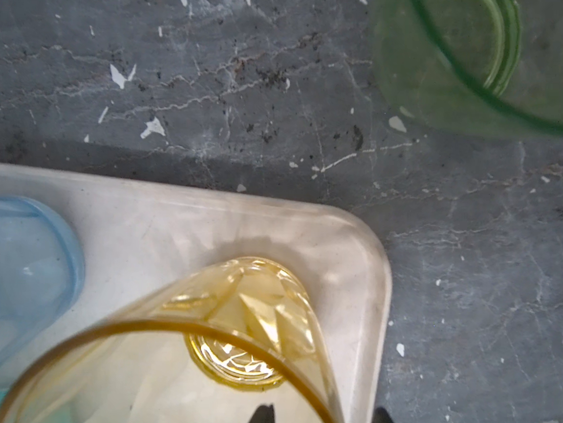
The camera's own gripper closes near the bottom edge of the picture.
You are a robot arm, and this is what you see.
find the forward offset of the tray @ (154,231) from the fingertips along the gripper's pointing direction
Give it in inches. ~3.0 in
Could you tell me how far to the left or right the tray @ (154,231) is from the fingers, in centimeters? left: 8.1 cm
